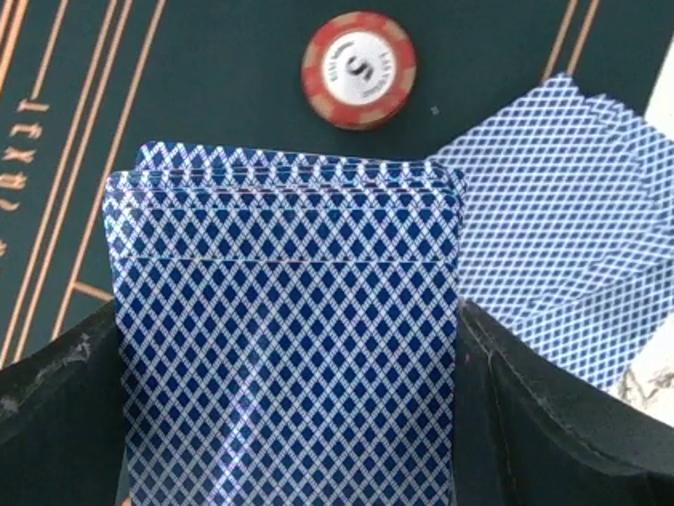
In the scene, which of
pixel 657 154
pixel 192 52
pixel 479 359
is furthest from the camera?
pixel 192 52

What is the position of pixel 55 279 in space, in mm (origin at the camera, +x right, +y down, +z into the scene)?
(-116, 11, 284)

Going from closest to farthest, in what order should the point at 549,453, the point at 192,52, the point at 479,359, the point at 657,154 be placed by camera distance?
the point at 549,453 → the point at 479,359 → the point at 657,154 → the point at 192,52

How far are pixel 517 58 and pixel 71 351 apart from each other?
203mm

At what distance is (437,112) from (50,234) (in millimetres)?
164

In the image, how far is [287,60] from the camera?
0.267 metres

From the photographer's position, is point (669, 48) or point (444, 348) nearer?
point (444, 348)

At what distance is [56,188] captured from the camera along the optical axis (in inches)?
11.07

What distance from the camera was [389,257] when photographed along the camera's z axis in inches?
4.81

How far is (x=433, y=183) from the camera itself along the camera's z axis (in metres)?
0.120

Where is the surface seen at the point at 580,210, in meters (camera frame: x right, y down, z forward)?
(0.086, -0.015, 0.245)

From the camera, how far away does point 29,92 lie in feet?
0.919

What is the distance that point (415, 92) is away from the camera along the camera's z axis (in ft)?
0.857

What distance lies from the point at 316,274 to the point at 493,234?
0.465 feet

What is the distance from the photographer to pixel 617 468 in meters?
0.066

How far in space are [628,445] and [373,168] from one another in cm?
6.5

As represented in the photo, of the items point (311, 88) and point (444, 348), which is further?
point (311, 88)

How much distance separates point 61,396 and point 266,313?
4.0 centimetres

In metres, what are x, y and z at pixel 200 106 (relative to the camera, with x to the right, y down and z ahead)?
(-0.054, -0.058, 0.272)

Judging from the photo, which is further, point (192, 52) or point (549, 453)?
point (192, 52)

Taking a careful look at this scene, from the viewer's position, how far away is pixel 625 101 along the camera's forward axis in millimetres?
252

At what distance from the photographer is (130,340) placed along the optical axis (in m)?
0.129
